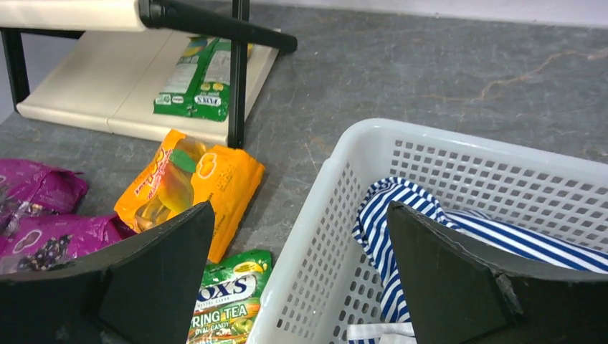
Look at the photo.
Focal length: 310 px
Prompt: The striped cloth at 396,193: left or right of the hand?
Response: right

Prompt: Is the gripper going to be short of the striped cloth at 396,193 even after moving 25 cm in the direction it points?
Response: No

